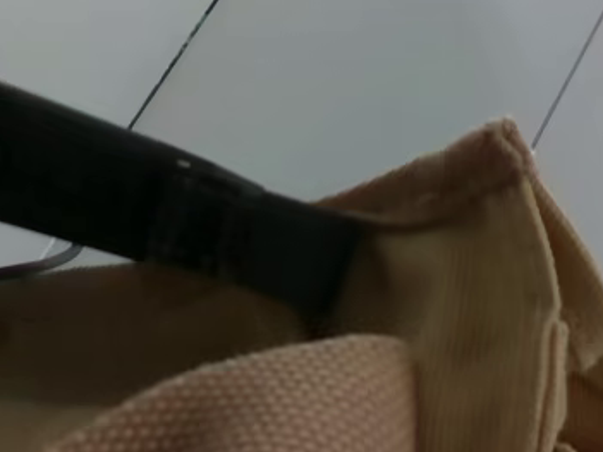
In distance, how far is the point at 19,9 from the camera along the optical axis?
100.0 cm

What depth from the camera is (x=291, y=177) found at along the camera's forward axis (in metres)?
0.984

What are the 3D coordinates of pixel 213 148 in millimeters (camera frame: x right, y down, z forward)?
(-90, -80, 1066)

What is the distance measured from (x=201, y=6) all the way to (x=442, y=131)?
0.401 m

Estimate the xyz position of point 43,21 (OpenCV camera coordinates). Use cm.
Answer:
(-25.7, -20.4, 102.6)

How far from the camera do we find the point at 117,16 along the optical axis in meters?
1.096

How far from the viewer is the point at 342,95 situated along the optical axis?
3.304ft

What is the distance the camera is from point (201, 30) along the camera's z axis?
1.185m

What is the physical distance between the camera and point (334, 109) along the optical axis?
1.002 metres

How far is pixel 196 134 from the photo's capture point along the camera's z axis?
109.2 centimetres

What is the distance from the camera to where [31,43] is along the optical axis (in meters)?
1.020

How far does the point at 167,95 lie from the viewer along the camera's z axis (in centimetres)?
115.6

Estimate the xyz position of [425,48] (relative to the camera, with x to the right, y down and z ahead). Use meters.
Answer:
(0.117, -0.167, 0.980)
